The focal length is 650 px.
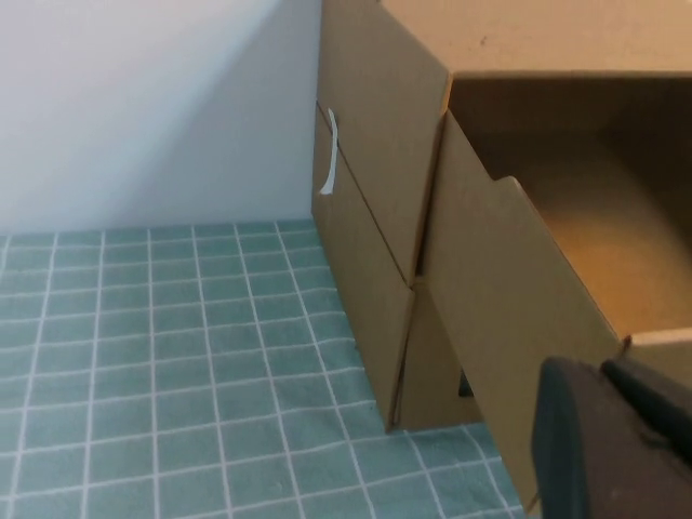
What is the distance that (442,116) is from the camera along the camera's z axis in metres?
0.356

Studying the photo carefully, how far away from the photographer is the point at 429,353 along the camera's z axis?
46.3cm

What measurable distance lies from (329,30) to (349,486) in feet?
1.263

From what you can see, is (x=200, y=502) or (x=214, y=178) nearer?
(x=200, y=502)

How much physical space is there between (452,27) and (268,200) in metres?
0.376

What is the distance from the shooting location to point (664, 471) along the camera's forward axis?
78 mm

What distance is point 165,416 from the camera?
51.1 cm

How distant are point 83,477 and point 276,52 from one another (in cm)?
41.8

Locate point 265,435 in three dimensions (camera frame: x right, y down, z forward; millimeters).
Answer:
(-56, 127, 500)

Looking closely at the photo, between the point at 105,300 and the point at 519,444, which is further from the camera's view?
the point at 105,300

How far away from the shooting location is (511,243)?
30.7 cm

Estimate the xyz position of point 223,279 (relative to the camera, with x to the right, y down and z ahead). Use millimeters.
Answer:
(-117, 11, 664)

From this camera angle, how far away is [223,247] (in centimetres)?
71.6

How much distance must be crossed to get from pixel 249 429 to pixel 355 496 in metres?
0.099

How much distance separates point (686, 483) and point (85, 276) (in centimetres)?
65.1

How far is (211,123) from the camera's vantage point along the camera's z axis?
67.4 cm

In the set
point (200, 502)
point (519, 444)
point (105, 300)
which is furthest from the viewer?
point (105, 300)

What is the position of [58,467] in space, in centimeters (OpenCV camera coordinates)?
(-19.8, 14.1, 46.7)

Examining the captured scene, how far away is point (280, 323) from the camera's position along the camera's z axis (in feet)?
2.005

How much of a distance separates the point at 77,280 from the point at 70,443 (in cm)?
21.1

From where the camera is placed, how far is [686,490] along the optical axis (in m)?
0.073

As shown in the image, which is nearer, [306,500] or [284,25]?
[306,500]

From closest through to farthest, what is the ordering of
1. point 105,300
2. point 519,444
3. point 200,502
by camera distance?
point 519,444 → point 200,502 → point 105,300
